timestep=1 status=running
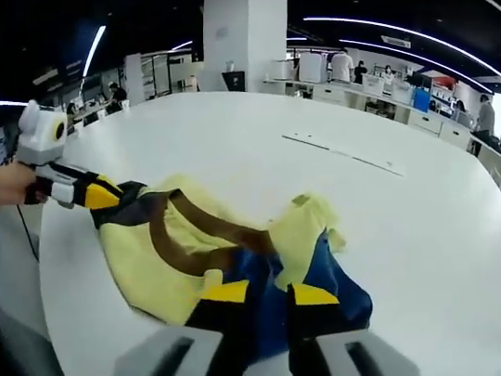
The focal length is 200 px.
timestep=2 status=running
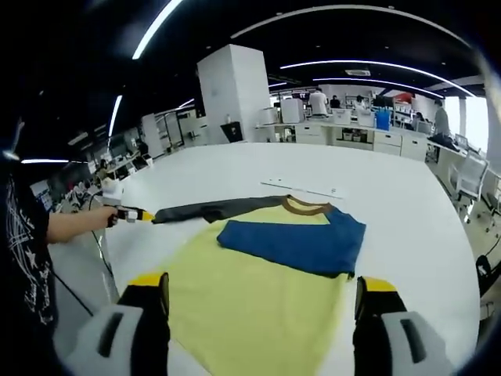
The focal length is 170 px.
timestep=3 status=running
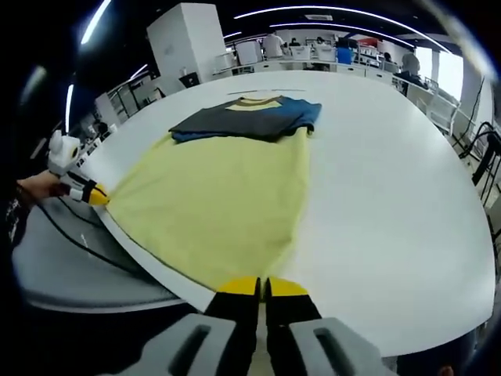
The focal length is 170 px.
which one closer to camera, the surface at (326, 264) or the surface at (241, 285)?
Looking at the surface at (326, 264) and the surface at (241, 285), the camera sits closer to the surface at (241, 285).
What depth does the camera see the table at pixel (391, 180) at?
In this image, the depth of the table at pixel (391, 180) is roughly 15.2 centimetres.
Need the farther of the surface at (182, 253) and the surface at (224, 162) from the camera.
Of the two, the surface at (182, 253) and the surface at (224, 162), the farther is the surface at (224, 162).
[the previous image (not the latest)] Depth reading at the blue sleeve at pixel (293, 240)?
The photo places the blue sleeve at pixel (293, 240) at a depth of 32.8 centimetres.
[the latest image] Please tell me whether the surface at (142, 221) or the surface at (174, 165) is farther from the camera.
Depth comparison of the surface at (142, 221) and the surface at (174, 165): the farther is the surface at (174, 165).
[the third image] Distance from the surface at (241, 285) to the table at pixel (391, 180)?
The Euclidean distance from the table at pixel (391, 180) to the surface at (241, 285) measures 19.7 centimetres.
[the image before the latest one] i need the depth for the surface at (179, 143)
The surface at (179, 143) lies at roughly 589.2 centimetres from the camera.
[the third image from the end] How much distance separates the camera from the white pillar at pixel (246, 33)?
The camera sees the white pillar at pixel (246, 33) at a depth of 212.6 centimetres.
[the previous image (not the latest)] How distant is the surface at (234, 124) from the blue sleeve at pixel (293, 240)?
The Euclidean distance from the blue sleeve at pixel (293, 240) to the surface at (234, 124) measures 276.5 centimetres.
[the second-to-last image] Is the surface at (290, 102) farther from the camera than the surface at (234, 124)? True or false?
False
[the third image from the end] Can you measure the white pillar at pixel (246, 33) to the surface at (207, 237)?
Measured in 3D, the distance from the white pillar at pixel (246, 33) to the surface at (207, 237) is 295.5 centimetres.
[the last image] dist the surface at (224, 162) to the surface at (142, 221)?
The real-world distance between the surface at (224, 162) and the surface at (142, 221) is approximately 13.7 centimetres.
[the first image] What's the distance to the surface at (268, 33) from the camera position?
The surface at (268, 33) is at a depth of 233.6 centimetres.
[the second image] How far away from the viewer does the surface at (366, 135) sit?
Looking through the camera, the surface at (366, 135) is about 366.0 centimetres away.
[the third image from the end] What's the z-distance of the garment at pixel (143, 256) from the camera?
The depth of the garment at pixel (143, 256) is 16.0 centimetres.
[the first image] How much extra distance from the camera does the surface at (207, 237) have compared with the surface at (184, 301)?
Taking the surface at (184, 301) as the reference, the surface at (207, 237) is farther away by 4.0 centimetres.
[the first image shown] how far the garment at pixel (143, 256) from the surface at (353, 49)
The surface at (353, 49) lies at a distance from the garment at pixel (143, 256) of about 692.6 centimetres.
